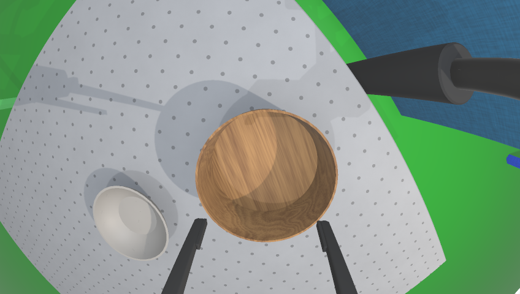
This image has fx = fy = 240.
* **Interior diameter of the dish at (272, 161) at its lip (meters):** 0.135
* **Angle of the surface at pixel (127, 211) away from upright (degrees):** 90
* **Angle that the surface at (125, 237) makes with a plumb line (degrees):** 46
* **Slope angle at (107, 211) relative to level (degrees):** 48
